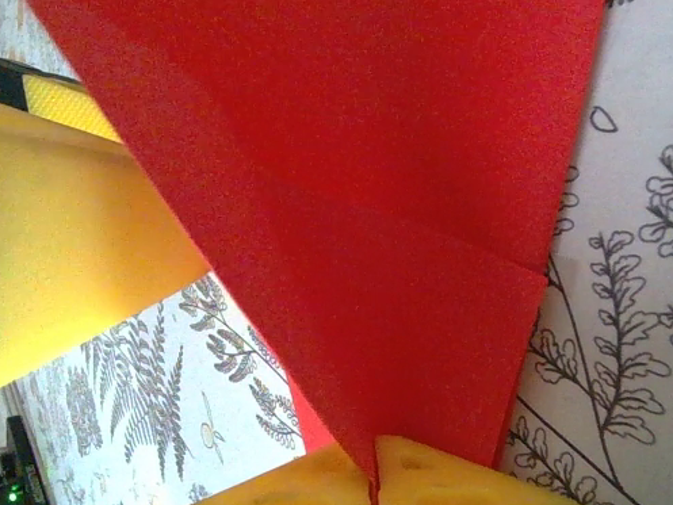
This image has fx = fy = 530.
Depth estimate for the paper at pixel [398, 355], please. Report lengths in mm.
84 mm

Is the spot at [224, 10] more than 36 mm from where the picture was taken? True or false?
True

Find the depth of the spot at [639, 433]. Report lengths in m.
0.063 m

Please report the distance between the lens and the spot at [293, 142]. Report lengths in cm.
8.1 cm

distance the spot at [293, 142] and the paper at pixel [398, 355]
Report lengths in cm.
3.7 cm

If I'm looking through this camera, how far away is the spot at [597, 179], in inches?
2.6 in

